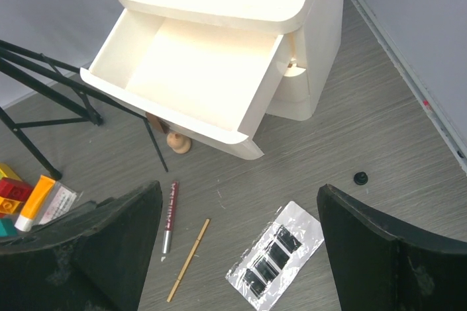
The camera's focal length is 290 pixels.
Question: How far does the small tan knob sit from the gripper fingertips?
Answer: about 15.7 inches

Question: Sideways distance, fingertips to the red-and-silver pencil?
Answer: 5.1 inches left

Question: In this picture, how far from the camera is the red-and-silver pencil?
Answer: about 20.9 inches

